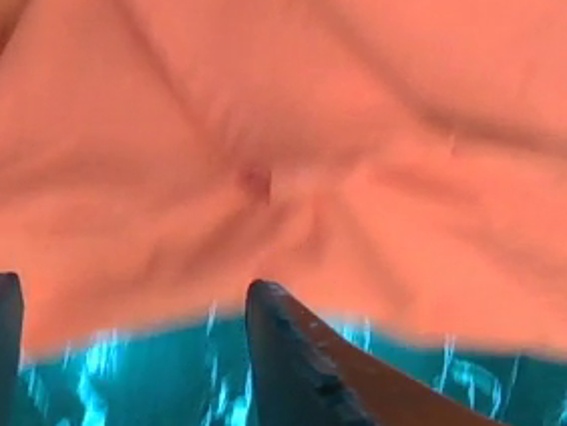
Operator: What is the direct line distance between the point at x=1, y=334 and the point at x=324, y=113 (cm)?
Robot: 22.0 cm
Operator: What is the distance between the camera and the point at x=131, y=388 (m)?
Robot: 0.335 m
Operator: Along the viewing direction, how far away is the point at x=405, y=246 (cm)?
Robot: 35.9 cm
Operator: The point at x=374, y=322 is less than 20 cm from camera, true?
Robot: no
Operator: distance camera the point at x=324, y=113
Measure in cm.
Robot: 32.3 cm
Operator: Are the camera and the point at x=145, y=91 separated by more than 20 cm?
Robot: yes
